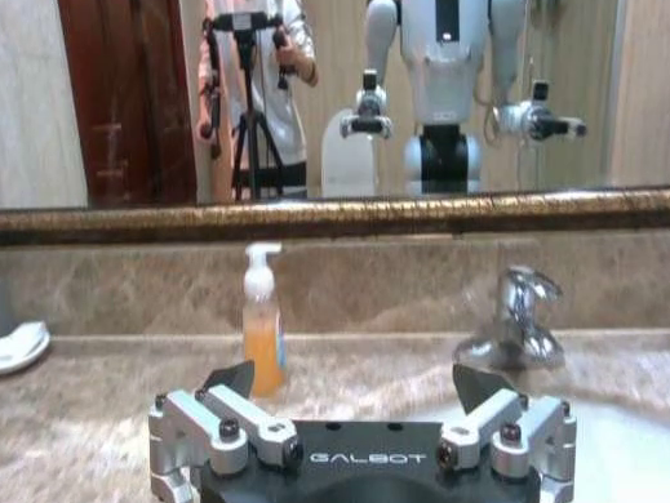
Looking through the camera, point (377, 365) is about 64.3 cm away.
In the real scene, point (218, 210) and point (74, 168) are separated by 91.2 cm, point to point.
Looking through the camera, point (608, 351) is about 63.9 cm away.
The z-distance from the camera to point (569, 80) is 241.2 cm.
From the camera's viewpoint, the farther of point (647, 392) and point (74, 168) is point (74, 168).
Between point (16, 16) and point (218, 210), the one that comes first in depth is point (218, 210).
